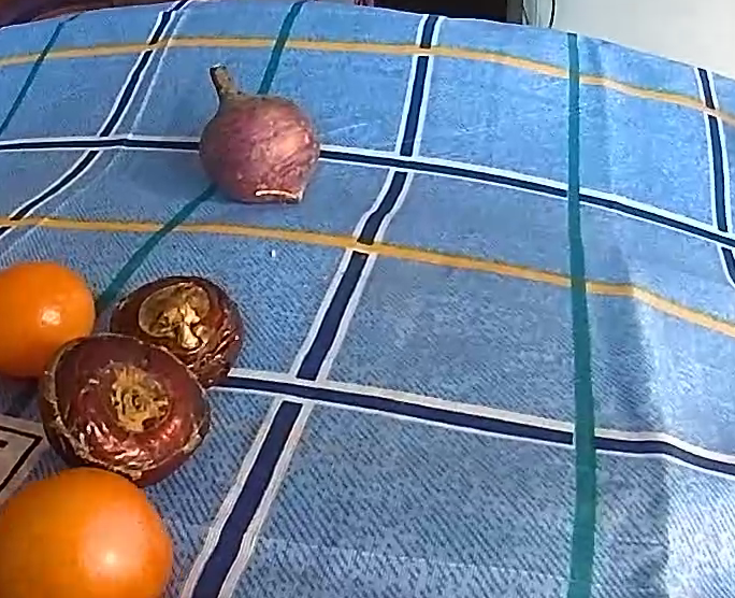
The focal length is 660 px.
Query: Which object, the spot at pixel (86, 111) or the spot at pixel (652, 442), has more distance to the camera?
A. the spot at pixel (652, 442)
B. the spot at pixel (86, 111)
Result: B
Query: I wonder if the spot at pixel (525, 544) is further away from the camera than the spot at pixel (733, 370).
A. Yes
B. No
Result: B
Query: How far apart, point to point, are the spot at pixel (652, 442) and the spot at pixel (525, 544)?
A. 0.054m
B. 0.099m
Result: A
